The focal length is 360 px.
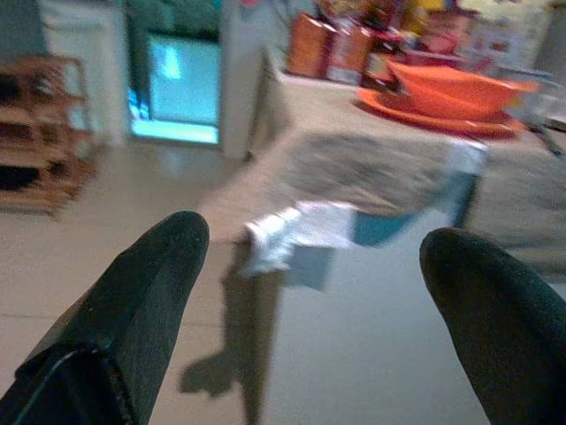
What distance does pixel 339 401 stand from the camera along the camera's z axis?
0.656 metres

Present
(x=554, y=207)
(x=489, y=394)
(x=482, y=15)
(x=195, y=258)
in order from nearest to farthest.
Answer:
1. (x=489, y=394)
2. (x=195, y=258)
3. (x=554, y=207)
4. (x=482, y=15)

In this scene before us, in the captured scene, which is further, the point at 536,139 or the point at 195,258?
the point at 536,139

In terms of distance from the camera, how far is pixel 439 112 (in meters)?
0.486

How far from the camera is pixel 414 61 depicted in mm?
689

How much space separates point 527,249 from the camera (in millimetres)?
493

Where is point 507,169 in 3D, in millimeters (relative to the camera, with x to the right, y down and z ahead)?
(262, -51, 425)

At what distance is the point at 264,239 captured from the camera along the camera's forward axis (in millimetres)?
369

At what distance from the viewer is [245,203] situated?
38.0cm

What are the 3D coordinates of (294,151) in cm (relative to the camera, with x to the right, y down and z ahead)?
(0.7, -6.5, 38.6)

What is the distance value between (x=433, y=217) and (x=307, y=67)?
45.5 centimetres

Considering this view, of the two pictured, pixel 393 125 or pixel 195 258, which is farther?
pixel 393 125

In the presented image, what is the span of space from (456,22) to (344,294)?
20.96 inches

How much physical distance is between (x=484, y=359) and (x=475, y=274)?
18 mm

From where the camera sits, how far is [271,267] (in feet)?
1.325

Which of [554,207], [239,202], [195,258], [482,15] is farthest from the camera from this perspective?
[482,15]

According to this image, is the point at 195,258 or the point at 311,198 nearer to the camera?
the point at 195,258

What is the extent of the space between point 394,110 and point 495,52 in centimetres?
38.8

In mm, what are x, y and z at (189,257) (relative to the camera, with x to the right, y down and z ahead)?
(-24, 11, 90)

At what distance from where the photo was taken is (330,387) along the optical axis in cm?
63.3

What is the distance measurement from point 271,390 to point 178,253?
0.625 m

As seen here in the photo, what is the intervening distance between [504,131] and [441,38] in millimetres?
304

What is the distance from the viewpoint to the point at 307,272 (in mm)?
505
